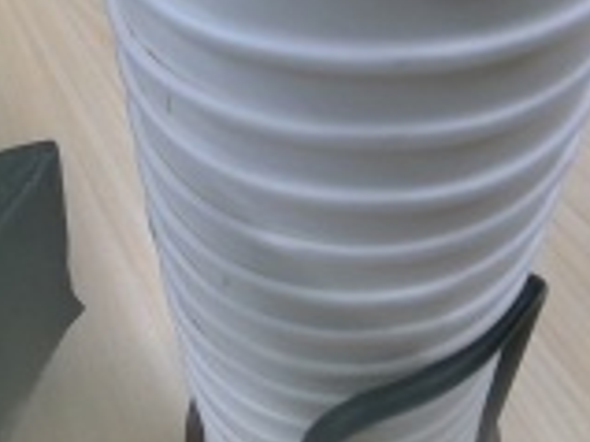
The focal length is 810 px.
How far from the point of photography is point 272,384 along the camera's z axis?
17.7 cm

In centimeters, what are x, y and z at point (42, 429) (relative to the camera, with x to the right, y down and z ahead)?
(-9.2, 7.5, 30.4)

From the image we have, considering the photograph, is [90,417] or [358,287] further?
[90,417]

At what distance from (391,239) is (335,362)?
4.1 centimetres

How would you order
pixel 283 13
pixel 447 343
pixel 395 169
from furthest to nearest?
pixel 447 343
pixel 395 169
pixel 283 13

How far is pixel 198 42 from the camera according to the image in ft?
0.347

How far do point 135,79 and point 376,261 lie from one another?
0.049m

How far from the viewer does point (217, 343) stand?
177 mm

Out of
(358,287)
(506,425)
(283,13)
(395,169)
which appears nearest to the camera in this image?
(283,13)

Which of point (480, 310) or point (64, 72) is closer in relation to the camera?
point (480, 310)

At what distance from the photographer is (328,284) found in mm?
140

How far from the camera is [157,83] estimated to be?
4.72 inches

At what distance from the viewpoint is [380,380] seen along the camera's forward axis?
0.167 meters

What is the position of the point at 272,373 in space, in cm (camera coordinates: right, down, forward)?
(-0.5, 3.1, 17.3)

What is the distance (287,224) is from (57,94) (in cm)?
30.7

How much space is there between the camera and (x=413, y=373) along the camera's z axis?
0.168m

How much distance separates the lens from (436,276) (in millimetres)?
142

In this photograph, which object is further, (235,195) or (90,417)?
(90,417)

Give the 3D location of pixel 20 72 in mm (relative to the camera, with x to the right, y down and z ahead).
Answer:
(-143, -78, 417)

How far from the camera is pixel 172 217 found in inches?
5.91

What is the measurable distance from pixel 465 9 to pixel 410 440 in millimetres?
129

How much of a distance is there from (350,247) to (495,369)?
95 millimetres
